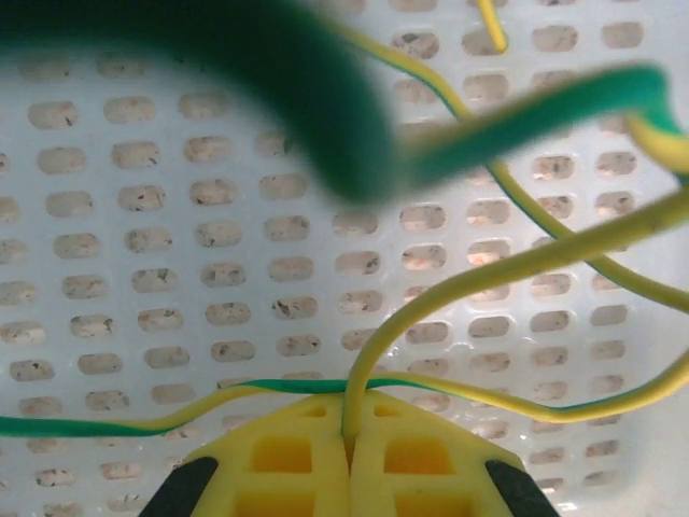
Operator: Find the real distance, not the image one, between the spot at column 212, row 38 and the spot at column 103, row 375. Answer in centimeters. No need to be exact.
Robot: 8 centimeters
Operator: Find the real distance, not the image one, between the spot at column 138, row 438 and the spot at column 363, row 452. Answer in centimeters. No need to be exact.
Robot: 7 centimeters
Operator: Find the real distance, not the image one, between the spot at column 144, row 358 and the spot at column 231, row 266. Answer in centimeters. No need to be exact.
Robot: 3 centimeters
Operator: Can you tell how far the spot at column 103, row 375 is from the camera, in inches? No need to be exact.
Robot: 4 inches
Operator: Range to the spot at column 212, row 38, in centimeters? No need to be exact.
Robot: 9 centimeters
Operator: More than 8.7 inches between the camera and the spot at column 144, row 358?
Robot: no
